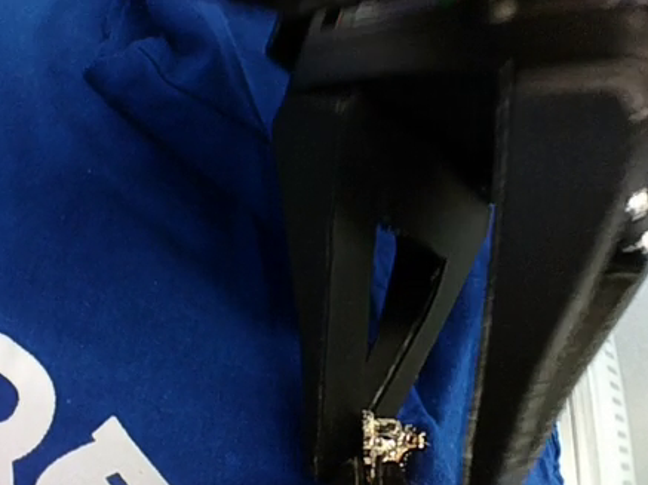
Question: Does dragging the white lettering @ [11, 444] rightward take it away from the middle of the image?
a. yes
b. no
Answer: b

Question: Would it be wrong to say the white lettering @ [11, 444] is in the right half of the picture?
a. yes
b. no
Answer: a

